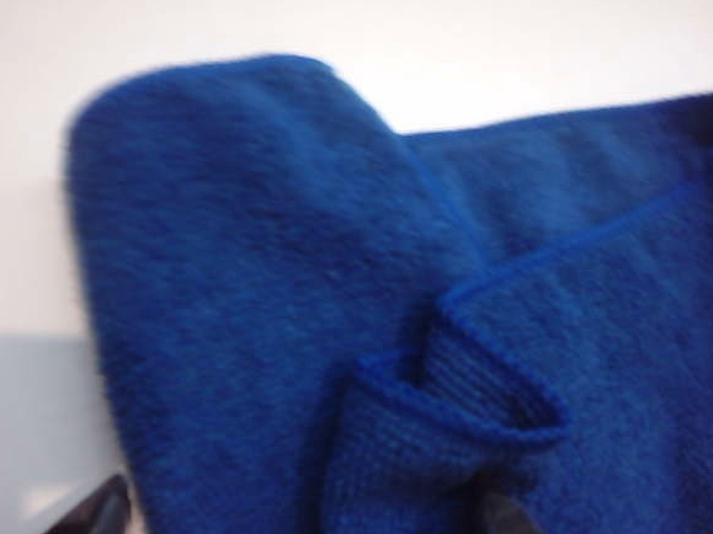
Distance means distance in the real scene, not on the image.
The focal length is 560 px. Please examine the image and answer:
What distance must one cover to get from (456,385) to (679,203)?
0.095 m

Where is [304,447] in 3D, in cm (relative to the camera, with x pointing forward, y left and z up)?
(10.5, 1.0, -3.4)

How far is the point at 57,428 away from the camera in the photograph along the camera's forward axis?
0.356 ft

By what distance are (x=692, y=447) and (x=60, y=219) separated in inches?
6.08

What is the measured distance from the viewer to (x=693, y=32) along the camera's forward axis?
0.638 feet

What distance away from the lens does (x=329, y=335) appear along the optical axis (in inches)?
4.50

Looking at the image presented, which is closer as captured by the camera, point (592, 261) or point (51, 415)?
point (51, 415)

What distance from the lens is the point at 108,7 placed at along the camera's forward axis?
5.58 inches

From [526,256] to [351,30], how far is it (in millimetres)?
80

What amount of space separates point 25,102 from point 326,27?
0.258 feet

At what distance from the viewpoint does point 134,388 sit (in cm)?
10.2

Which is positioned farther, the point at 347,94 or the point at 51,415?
the point at 347,94

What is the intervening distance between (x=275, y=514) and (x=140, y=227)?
0.197ft

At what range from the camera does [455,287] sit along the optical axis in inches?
4.87

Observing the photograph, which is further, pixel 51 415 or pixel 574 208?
pixel 574 208

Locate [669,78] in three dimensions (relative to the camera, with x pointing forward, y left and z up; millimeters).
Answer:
(184, -102, 62)

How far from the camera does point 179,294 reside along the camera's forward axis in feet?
0.354

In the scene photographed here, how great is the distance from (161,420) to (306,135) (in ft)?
0.216

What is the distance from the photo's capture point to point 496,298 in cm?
12.8

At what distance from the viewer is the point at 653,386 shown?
136mm

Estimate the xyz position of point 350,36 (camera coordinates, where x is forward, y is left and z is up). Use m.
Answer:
(0.157, 0.002, 0.065)
